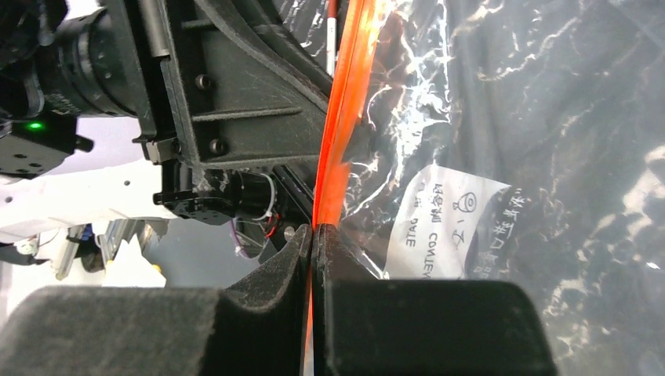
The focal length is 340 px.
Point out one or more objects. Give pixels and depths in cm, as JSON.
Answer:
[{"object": "white printed label", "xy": [439, 223], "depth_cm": 32.4}, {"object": "zipper", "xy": [345, 102], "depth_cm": 13.3}, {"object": "bag", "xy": [510, 157], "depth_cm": 27.3}]

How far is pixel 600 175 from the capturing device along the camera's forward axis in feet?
0.759

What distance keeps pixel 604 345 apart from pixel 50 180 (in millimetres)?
515

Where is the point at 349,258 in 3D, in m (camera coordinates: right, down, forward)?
(0.005, 0.020, 0.101)

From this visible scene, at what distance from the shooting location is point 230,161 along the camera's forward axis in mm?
160

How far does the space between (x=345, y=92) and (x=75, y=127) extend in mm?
198

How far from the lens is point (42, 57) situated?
181mm

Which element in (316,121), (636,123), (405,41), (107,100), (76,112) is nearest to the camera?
(316,121)

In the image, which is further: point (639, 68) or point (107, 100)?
point (639, 68)

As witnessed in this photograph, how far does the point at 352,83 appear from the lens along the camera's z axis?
13.2 centimetres

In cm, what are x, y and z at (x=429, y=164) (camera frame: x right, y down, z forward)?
(9.4, -2.6, 33.0)

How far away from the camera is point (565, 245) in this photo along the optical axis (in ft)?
0.786

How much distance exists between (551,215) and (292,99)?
0.696 feet

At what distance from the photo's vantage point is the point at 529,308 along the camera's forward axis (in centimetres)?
3.3

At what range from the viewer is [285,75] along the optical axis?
0.142 m

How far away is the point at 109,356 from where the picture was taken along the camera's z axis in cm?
3.0

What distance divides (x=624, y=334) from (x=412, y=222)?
182 mm

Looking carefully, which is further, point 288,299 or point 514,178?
point 514,178
